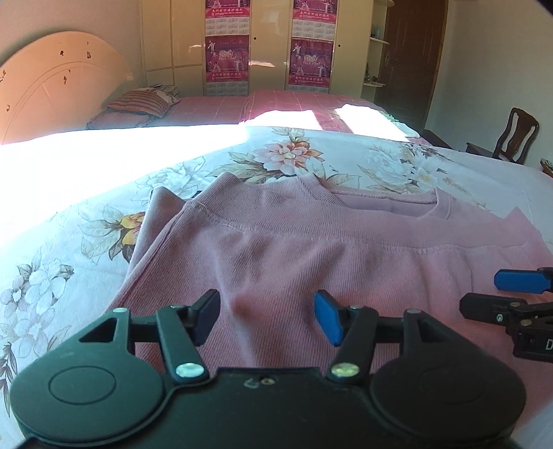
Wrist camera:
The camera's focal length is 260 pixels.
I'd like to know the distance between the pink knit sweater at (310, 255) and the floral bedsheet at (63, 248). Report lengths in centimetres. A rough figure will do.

25

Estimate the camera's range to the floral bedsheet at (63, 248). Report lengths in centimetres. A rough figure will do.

20

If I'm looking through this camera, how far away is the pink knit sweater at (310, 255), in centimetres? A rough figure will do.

20

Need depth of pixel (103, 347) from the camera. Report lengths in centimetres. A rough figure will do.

6

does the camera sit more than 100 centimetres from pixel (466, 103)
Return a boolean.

true

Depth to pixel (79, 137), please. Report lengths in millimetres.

391

